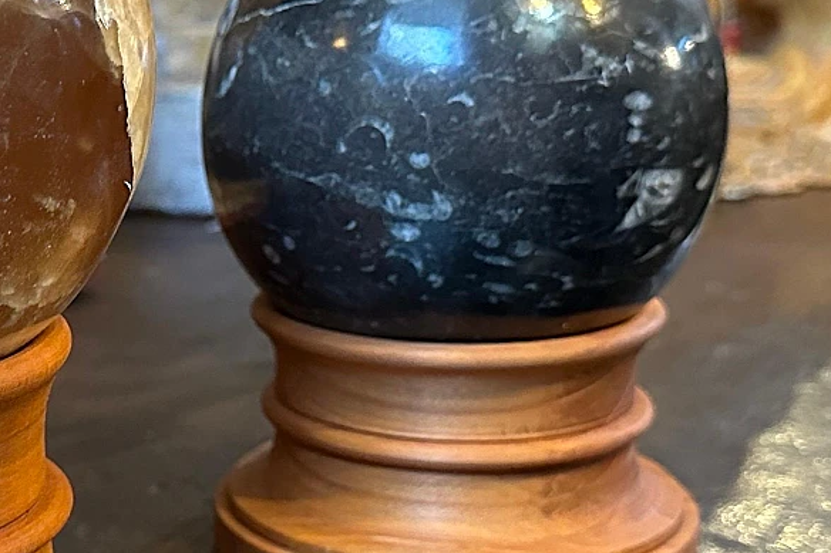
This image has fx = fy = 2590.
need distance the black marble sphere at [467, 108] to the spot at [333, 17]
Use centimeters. approx. 3.5 cm
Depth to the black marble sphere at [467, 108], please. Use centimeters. approx. 51.9 cm
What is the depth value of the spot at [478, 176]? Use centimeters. approx. 52.1 cm
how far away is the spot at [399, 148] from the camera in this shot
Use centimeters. approx. 52.4 cm
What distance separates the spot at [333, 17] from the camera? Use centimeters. approx. 53.3 cm
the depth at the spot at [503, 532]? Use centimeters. approx. 55.0 cm
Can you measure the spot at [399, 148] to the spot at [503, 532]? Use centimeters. approx. 8.7 cm
